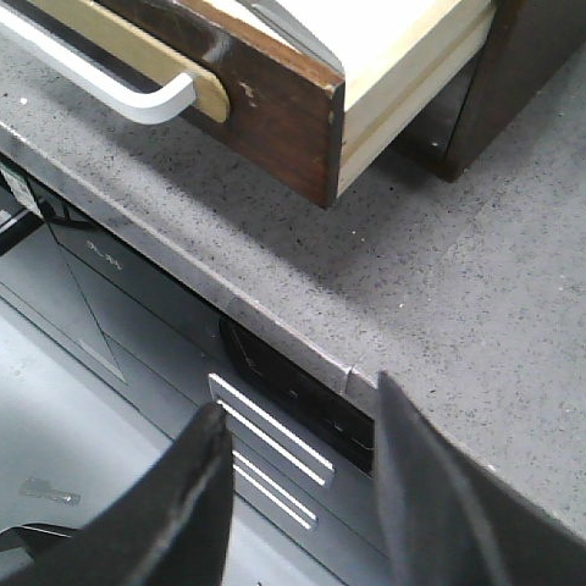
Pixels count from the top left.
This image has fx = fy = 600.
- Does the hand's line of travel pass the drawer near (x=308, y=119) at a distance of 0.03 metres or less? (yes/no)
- No
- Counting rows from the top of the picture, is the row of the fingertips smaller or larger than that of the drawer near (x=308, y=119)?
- Larger
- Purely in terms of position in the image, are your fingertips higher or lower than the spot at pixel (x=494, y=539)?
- Higher
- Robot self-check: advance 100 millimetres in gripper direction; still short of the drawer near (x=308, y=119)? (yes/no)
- Yes
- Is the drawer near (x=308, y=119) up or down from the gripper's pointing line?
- Up
